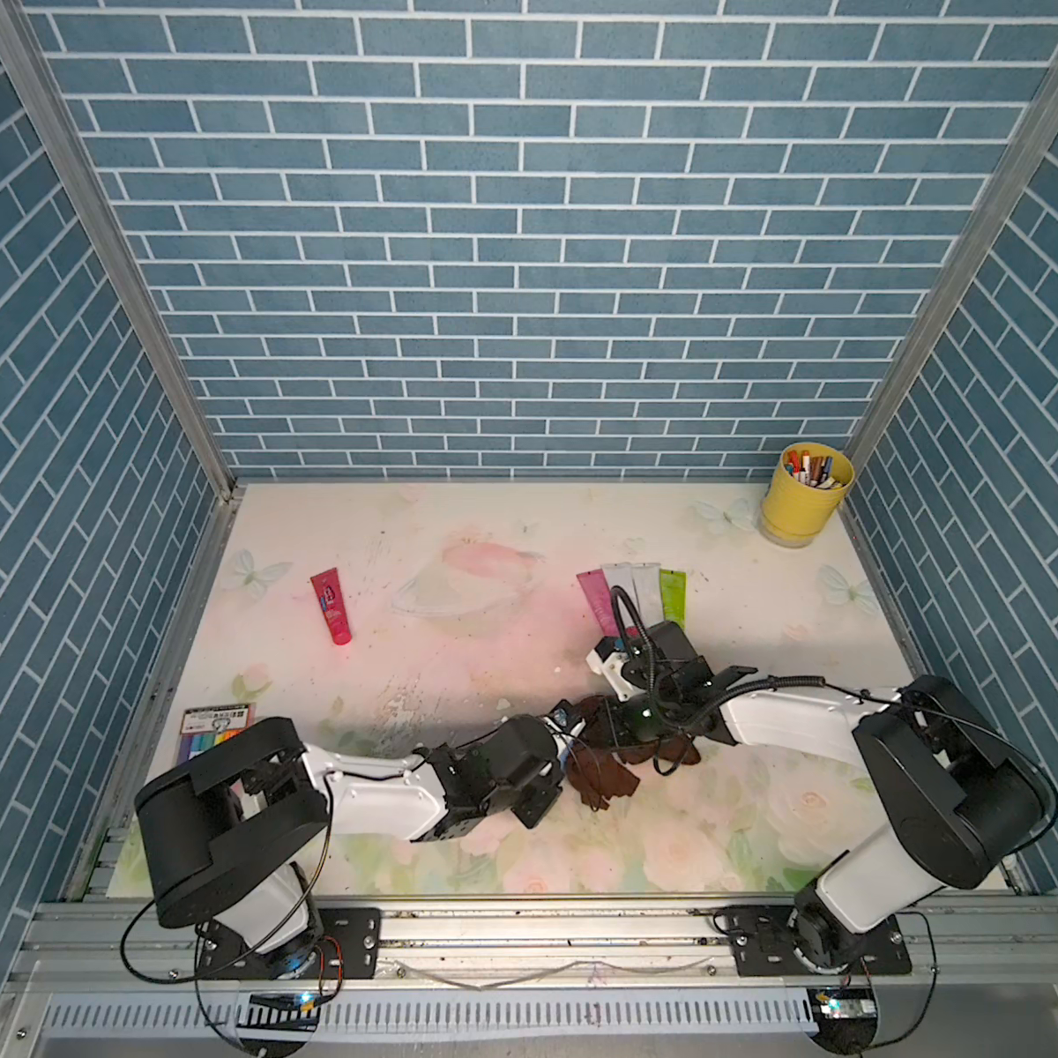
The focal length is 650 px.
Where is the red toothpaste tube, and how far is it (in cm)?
(328, 587), 105.8 cm
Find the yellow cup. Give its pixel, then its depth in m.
(808, 481), 1.096 m
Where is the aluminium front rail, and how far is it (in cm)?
(622, 944), 76.8 cm
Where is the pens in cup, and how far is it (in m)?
(816, 471), 1.094 m
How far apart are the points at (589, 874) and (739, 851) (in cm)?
19.5
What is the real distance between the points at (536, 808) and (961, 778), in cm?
44.5
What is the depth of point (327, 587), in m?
1.058
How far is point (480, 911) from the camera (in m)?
0.789
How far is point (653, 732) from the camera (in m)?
0.793
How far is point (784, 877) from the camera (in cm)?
80.6
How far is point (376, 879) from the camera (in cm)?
80.1
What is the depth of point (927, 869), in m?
0.484
